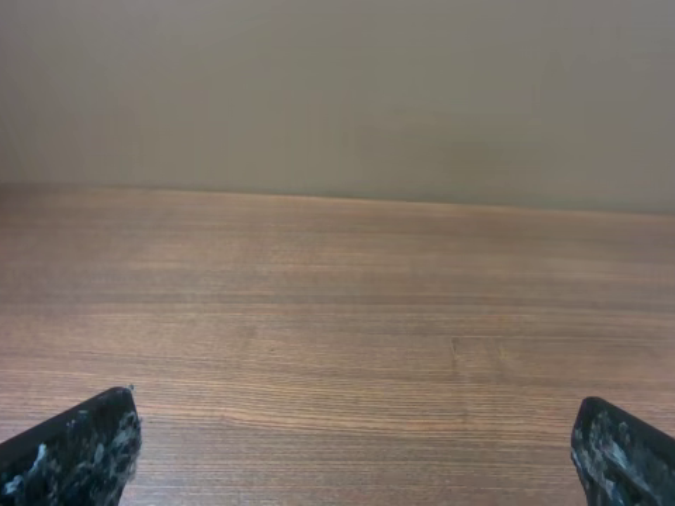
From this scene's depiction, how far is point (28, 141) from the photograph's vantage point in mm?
633

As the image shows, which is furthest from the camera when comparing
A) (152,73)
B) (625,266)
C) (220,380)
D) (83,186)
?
(83,186)

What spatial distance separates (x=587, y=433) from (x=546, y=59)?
56.0 centimetres

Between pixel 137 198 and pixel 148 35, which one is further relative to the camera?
pixel 137 198

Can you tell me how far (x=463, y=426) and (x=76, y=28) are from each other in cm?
61.1

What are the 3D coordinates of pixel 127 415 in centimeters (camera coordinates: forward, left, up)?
(9.4, 4.2, -3.3)

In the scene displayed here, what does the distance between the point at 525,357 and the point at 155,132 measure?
52.9 centimetres

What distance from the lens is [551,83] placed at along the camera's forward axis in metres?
0.547

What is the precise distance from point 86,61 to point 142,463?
511mm

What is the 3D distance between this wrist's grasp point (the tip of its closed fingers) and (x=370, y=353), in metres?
0.271

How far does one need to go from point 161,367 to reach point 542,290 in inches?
13.79

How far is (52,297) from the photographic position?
42.2 centimetres

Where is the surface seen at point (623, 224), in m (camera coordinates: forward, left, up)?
(0.576, -0.376, 0.038)

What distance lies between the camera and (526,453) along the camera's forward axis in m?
0.281

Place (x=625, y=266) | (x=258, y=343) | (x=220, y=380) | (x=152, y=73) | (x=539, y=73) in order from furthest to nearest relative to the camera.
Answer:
(x=152, y=73) > (x=539, y=73) > (x=625, y=266) > (x=258, y=343) > (x=220, y=380)

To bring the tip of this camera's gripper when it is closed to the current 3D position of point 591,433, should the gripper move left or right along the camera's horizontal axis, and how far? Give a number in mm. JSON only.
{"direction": "right", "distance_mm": 46}

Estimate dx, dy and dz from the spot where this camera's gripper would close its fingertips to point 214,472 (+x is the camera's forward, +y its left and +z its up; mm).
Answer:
(176, 76, -95)

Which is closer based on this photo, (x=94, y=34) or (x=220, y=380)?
(x=220, y=380)

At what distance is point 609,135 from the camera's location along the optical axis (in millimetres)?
571

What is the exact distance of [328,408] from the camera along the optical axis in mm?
313

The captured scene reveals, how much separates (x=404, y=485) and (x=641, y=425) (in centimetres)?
21.7

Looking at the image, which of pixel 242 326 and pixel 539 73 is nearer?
pixel 242 326

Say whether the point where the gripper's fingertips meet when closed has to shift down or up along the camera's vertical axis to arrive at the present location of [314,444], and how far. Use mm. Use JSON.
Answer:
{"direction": "down", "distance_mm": 87}

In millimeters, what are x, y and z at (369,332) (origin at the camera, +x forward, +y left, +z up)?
(384, -27, -67)

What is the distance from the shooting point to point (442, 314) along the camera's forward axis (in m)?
0.407

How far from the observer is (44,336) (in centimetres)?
37.4

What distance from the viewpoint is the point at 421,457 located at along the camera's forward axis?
279 millimetres
